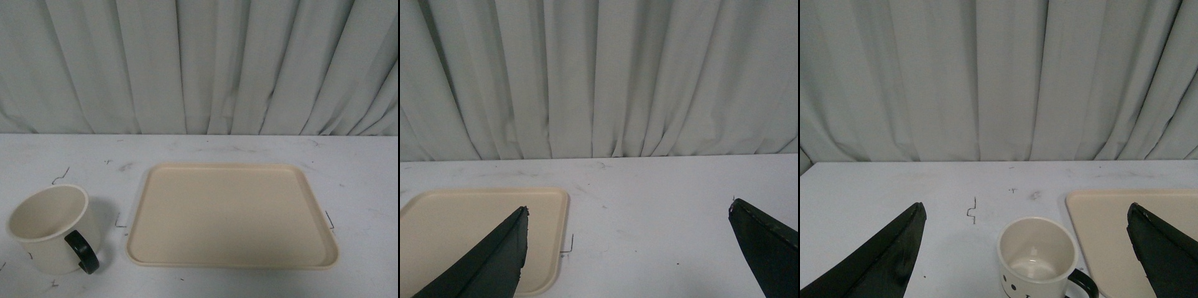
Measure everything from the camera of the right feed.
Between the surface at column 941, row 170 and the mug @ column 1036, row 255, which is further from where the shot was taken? The surface at column 941, row 170.
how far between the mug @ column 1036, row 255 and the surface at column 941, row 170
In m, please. 0.302 metres.
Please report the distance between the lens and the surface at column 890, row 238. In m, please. 0.076 metres.
